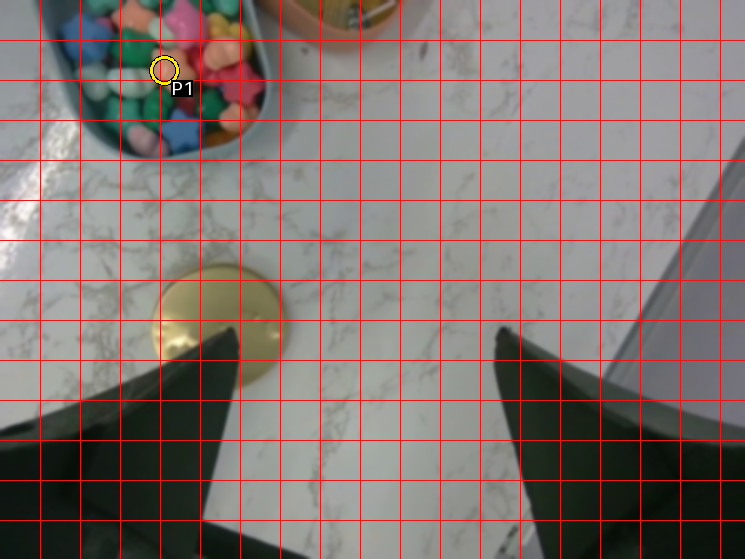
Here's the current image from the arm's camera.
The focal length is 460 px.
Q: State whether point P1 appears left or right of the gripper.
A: left
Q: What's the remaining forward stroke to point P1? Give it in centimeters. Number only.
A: 16.3
